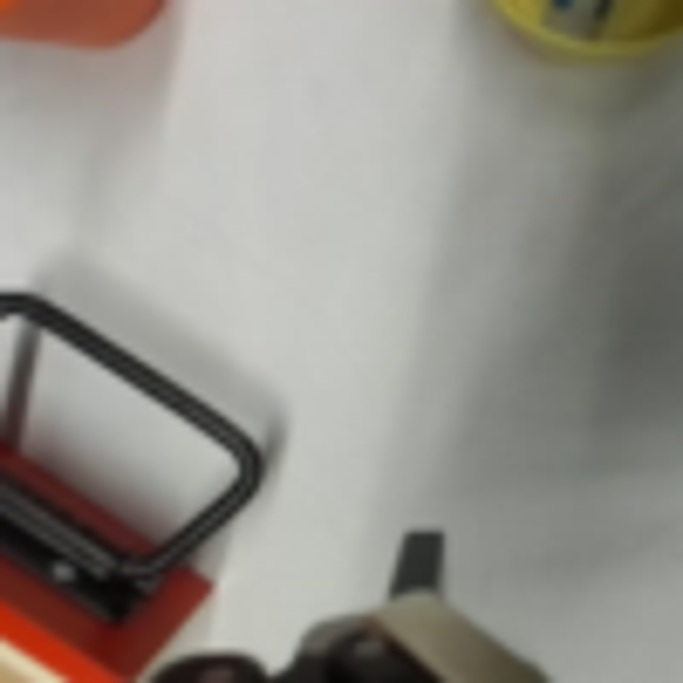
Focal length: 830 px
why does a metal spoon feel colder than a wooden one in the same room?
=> metal conducts heat away from your hand faster than wood does.
camera to the spot at pixel (85, 549) distance pls
In cm, please. No need to be exact. Just the number.
=> 27
Camera-to-point @ (92, 433) range (cm)? No need to be exact. Just the number.
=> 32
More than 12 cm between the camera and the spot at pixel (563, 542)?
=> yes
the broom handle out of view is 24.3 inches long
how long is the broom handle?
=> 24.3 inches
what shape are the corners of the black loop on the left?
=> rounded
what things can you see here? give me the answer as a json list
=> ["red object with a black loop", "yellow rounded object", "orange object", "beige and black object", "white surface"]
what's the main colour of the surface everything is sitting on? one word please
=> white
